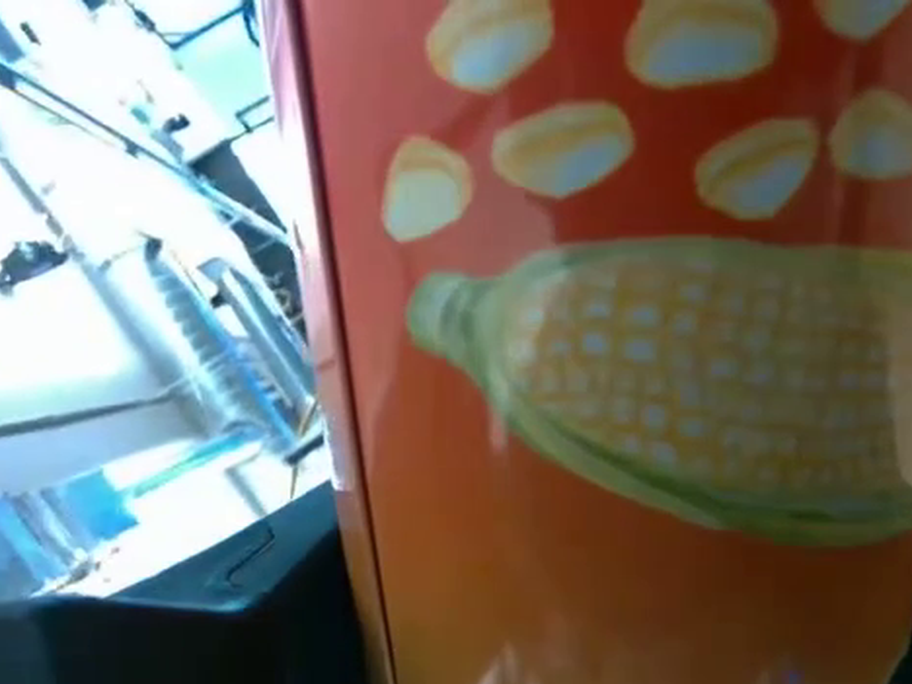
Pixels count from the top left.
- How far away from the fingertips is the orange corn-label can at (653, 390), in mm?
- Roughly 54 mm.
